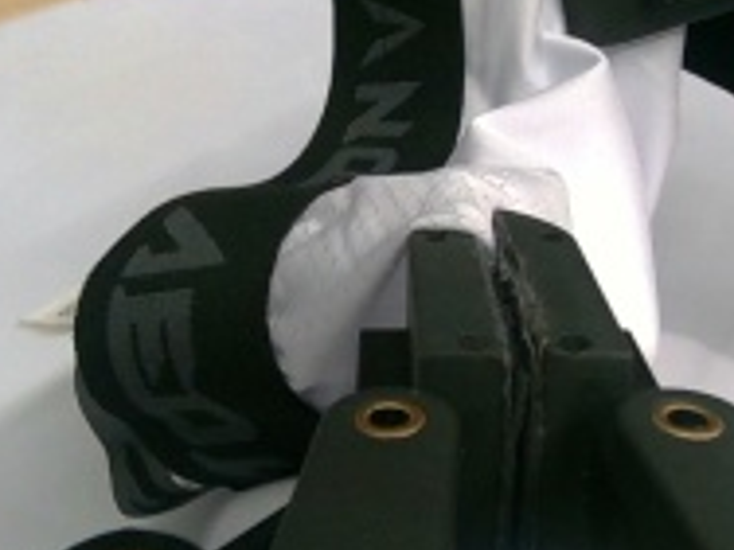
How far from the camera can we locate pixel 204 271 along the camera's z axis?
14.9 cm

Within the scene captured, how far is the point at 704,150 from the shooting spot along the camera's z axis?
379mm

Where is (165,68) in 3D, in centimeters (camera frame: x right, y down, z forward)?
(-8.4, -8.7, 35.4)

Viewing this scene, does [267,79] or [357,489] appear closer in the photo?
[357,489]

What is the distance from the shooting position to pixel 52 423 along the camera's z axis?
22.7cm

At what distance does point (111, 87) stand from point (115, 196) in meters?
0.069

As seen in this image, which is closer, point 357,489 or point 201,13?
point 357,489

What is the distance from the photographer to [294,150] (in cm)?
32.9

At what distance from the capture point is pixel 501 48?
0.582ft

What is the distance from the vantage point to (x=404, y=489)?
6.5 centimetres

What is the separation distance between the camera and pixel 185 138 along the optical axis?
12.72 inches

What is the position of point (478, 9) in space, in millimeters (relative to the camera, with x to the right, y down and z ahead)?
(24, -58, 181)

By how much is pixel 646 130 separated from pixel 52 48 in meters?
0.259

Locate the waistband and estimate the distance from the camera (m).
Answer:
(185, 329), 0.152 m

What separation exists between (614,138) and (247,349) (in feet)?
0.266

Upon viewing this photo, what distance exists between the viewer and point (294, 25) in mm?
397

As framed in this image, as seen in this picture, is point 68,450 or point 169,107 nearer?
point 68,450

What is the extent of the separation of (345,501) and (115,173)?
258 mm
